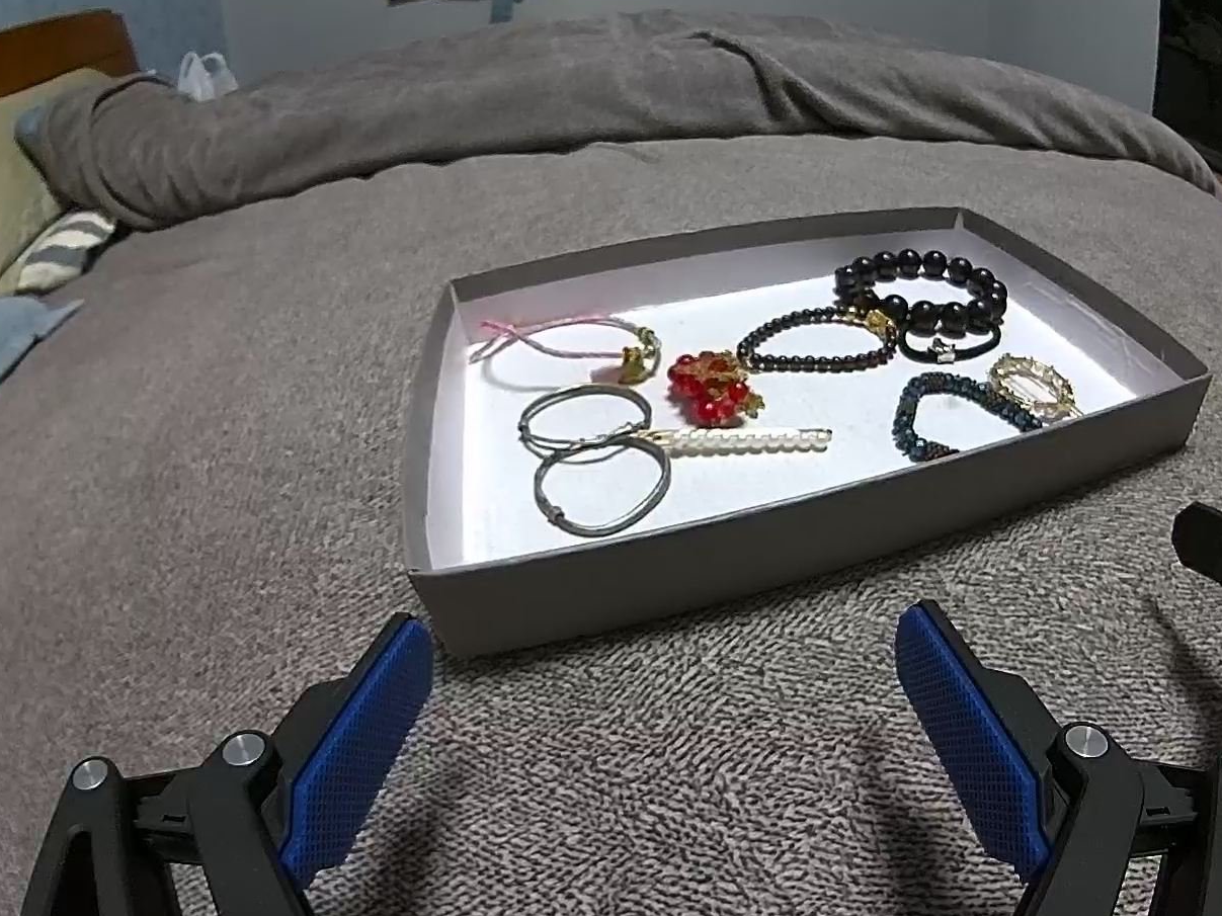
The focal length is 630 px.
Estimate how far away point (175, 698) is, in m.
0.138
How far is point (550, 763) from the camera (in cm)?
13.2
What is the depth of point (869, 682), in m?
0.142
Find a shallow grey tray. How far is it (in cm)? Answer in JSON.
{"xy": [625, 577], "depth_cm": 14.7}
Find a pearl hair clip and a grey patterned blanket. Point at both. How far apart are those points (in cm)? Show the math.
Pearl hair clip: pixel (737, 442), depth ≈ 21.6 cm
Grey patterned blanket: pixel (666, 840), depth ≈ 11.5 cm
Offset across the image ≈ 8.9 cm
Depth offset = 21.6 − 11.5 = 10.1 cm
Total distance = √(offset across the image² + depth offset²) = √(8.9² + 10.1²) = 13.5 cm
